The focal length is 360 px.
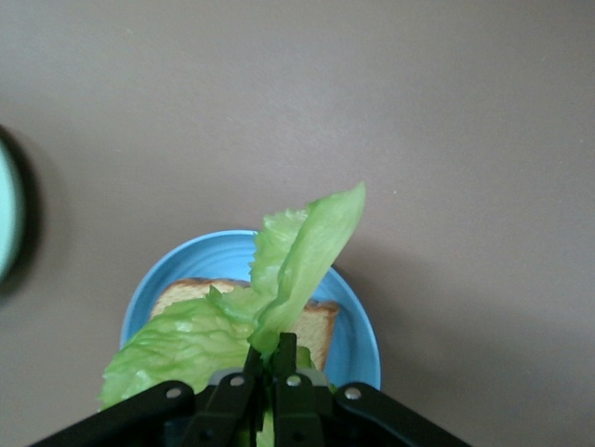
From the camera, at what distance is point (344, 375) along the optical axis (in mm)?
263

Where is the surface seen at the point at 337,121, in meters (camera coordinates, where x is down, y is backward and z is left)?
(-0.077, -0.269, -0.028)

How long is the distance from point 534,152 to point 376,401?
219 millimetres

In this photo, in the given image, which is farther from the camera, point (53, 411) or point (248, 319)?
point (53, 411)

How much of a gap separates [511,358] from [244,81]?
28.4 cm

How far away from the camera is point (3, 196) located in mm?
306

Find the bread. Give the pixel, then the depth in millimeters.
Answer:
(321, 326), 253 millimeters

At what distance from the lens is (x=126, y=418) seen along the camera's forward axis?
3.88 inches

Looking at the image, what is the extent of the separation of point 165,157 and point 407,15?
0.216m

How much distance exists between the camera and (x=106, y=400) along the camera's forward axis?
136 mm

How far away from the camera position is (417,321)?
0.261 metres

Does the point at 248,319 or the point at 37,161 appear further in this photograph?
the point at 37,161

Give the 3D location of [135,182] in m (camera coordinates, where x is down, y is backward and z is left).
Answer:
(-0.037, -0.304, 0.140)

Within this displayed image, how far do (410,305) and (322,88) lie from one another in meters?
0.174

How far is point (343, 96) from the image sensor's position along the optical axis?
268 millimetres

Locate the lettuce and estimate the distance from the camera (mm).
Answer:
[279,279], 149 mm

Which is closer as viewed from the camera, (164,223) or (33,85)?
(164,223)

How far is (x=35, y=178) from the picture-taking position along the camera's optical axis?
32.4cm

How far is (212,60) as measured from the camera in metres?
0.288
